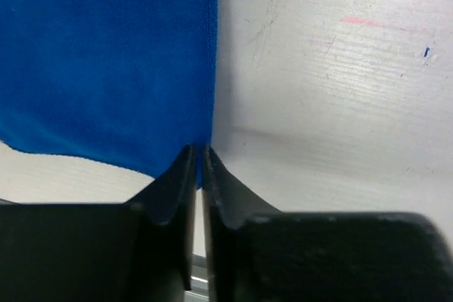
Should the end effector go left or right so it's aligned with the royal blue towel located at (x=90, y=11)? left
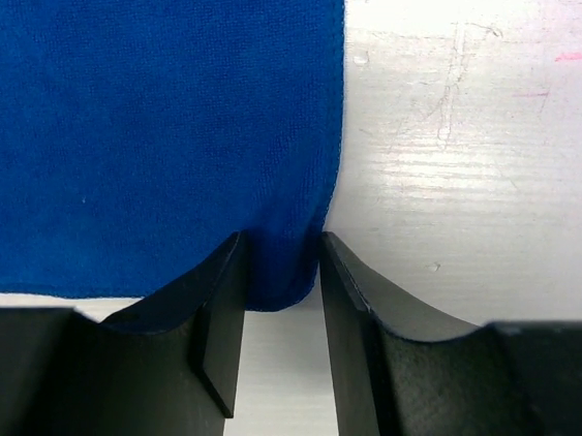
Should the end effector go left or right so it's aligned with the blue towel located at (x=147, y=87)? left
